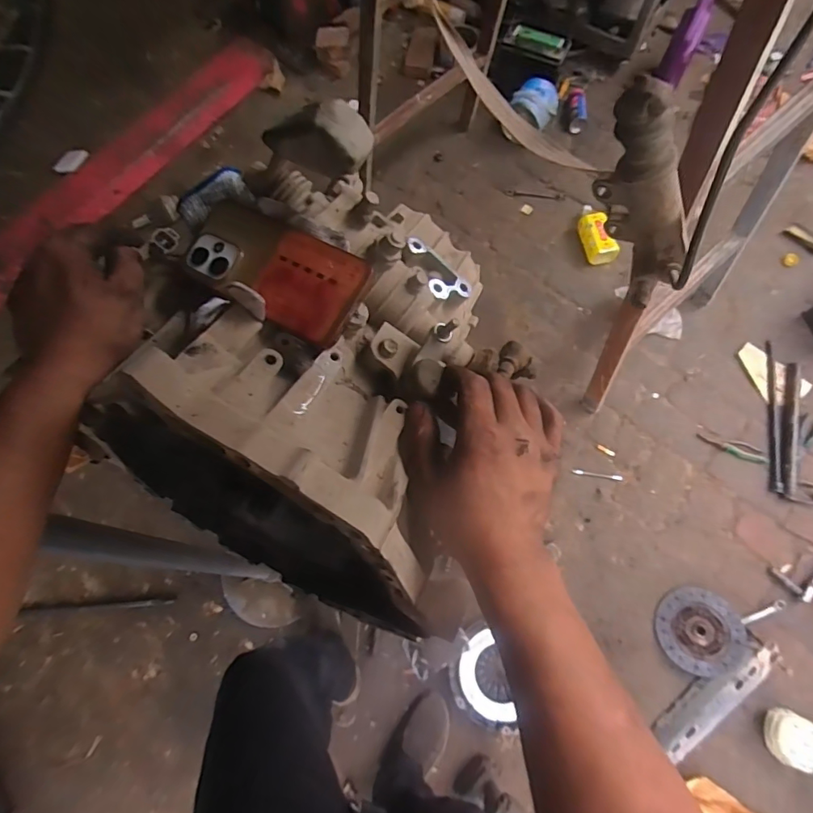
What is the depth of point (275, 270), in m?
0.380
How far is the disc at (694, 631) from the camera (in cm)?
126.1
